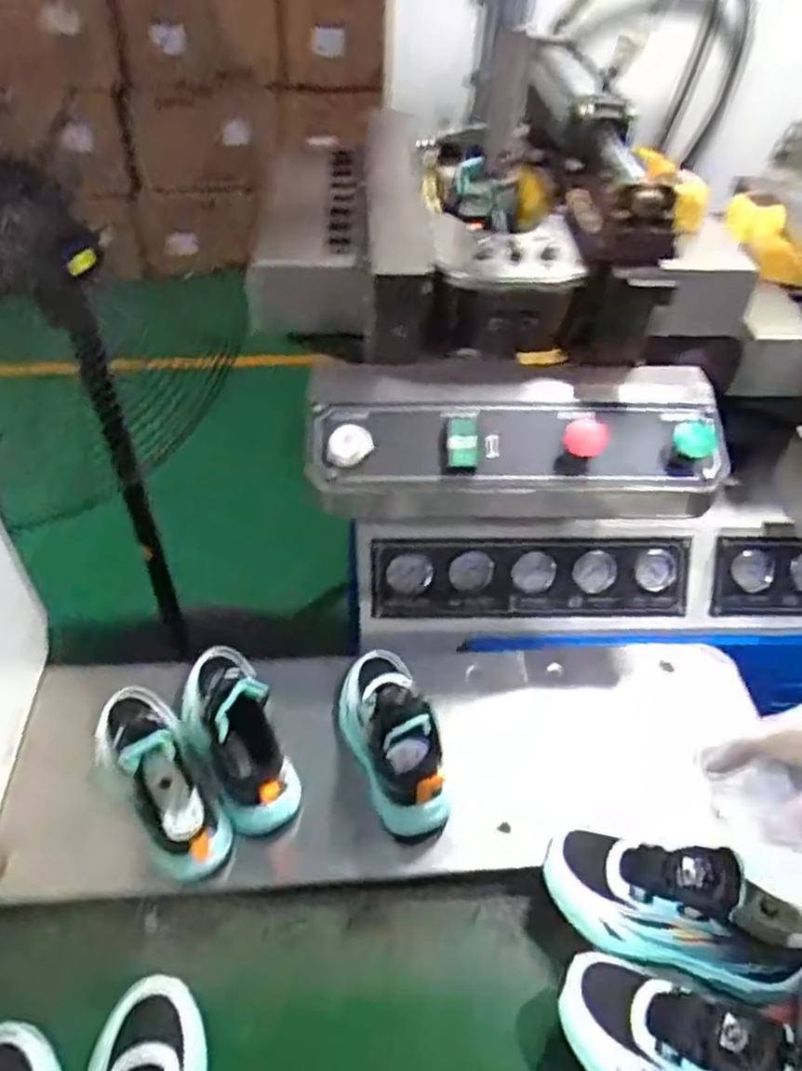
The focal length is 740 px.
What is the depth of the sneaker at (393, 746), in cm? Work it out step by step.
Edges: (358, 657), (436, 833)
Physical size parallel to the image plane: about 18.8 cm
Size in the image = sqrt((436 - 358)^2 + (833 - 657)^2) = 193 px
Distance = focal length * physical size / size in the image = 740 * 18.8 / 193 = 72.1 cm
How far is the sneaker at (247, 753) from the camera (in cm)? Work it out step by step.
Edges: (198, 657), (287, 825)
Physical size parallel to the image plane: about 18.4 cm
Size in the image = sqrt((287 - 198)^2 + (825 - 657)^2) = 190 px
Distance = focal length * physical size / size in the image = 740 * 18.4 / 190 = 71.7 cm
